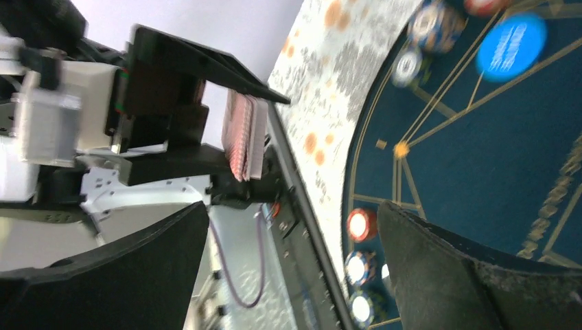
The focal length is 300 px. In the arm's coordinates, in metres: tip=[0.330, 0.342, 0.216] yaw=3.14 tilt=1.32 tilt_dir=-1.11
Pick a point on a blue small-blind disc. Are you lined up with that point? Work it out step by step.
Blue small-blind disc: at (512, 45)
Where the gripper would land if lowered straight down: (504, 209)
Error right in the image ≈ 0.025 m
Error up in the image ≈ 0.136 m
Image right, in the arm's axes = (cos(yaw), sin(yaw)) = (cos(3.14), sin(3.14)) = (-1.000, 0.002)
Image up, in the arm's axes = (-sin(yaw), cos(yaw)) = (-0.002, -1.000)
Move = error right · image right + error up · image up = 0.025 · (-1.000, 0.002) + 0.136 · (-0.002, -1.000) = (-0.025, -0.136) m
Target = tip + move = (0.330, 0.342) + (-0.025, -0.136) = (0.305, 0.206) m
Distance to move = √((-0.025)² + (-0.136)²) = 0.138 m
Lined up (within 0.02 m)? 0.138 ≥ 0.02, so no
